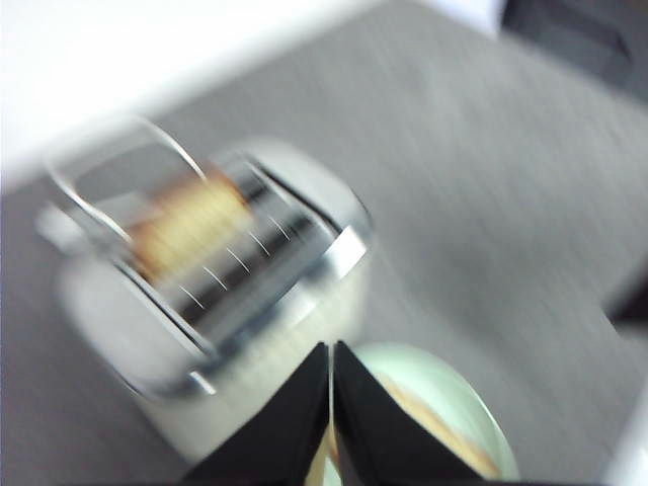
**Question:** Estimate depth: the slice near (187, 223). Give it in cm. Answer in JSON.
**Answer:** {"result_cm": 38.0}

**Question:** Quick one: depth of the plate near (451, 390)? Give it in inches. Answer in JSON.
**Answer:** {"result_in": 20.0}

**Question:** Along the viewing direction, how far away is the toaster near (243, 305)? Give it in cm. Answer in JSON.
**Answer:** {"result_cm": 35.7}

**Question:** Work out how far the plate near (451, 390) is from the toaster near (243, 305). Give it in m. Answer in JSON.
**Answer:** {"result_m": 0.274}

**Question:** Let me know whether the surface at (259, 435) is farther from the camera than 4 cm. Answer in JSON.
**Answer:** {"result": true}

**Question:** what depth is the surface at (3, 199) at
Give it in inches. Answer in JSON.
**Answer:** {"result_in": 25.2}

